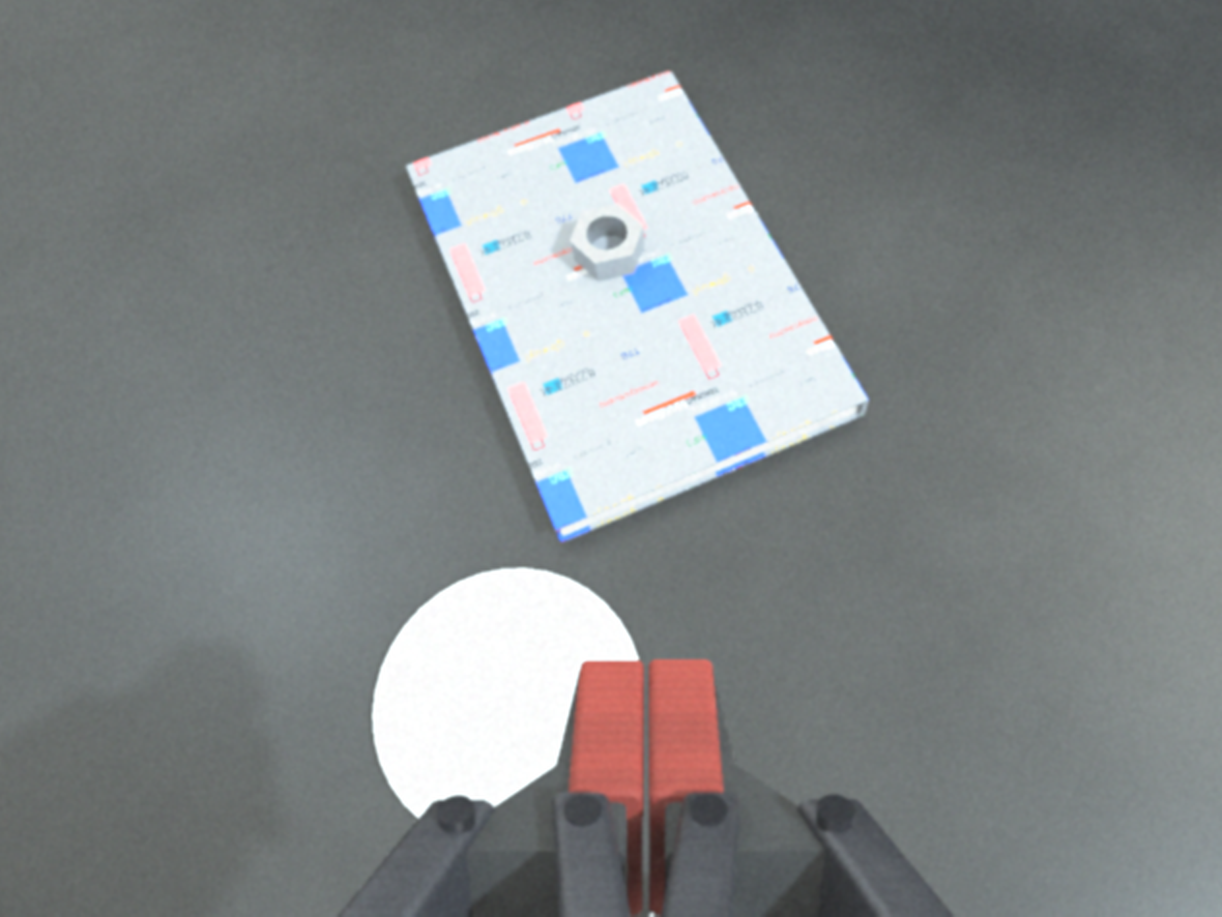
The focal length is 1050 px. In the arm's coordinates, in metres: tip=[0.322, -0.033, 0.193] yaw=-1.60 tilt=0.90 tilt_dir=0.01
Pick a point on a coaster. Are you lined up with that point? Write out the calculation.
Coaster: at (488, 683)
Spot straight below the gripper: (680, 834)
Offset right in the picture ≈ -0.065 m
Offset up in the picture ≈ 0.048 m
Picture right, in the arm's axes = (cos(yaw), sin(yaw)) = (cos(-1.60), sin(-1.60)) = (-0.029, -1.000)
Picture up, in the arm's axes = (-sin(yaw), cos(yaw)) = (1.000, -0.029)
Move = offset right × picture right + offset up × picture up = -0.065 × (-0.029, -1.000) + 0.048 × (1.000, -0.029) = (0.050, 0.064) m
Goal = tip + move = (0.322, -0.033) + (0.050, 0.064) = (0.372, 0.031) m
Length of the move = √(0.050² + 0.064²) = 0.081 m
Lined up (within 0.02 m)? 0.081 ≥ 0.02, so no
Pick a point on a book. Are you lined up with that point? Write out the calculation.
Book: at (648, 339)
Spot straight below the gripper: (680, 834)
Offset right in the picture ≈ -0.009 m
Offset up in the picture ≈ 0.177 m
Picture right, in the arm's axes = (cos(yaw), sin(yaw)) = (cos(-1.60), sin(-1.60)) = (-0.029, -1.000)
Picture up, in the arm's axes = (-sin(yaw), cos(yaw)) = (1.000, -0.029)
Move = offset right × picture right + offset up × picture up = -0.009 × (-0.029, -1.000) + 0.177 × (1.000, -0.029) = (0.177, 0.004) m
Goal = tip + move = (0.322, -0.033) + (0.177, 0.004) = (0.499, -0.029) m
Length of the move = √(0.177² + 0.004²) = 0.177 m
Lined up (within 0.02 m)? 0.177 ≥ 0.02, so no
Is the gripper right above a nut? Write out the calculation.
Nut: at (602, 227)
Spot straight below the gripper: (680, 834)
Offset right in the picture ≈ -0.028 m
Offset up in the picture ≈ 0.226 m
Picture right, in the arm's axes = (cos(yaw), sin(yaw)) = (cos(-1.60), sin(-1.60)) = (-0.029, -1.000)
Picture up, in the arm's axes = (-sin(yaw), cos(yaw)) = (1.000, -0.029)
Move = offset right × picture right + offset up × picture up = -0.028 × (-0.029, -1.000) + 0.226 × (1.000, -0.029) = (0.227, 0.021) m
Goal = tip + move = (0.322, -0.033) + (0.227, 0.021) = (0.549, -0.012) m
Length of the move = √(0.227² + 0.021²) = 0.228 m
Lined up (within 0.02 m)? 0.228 ≥ 0.02, so no
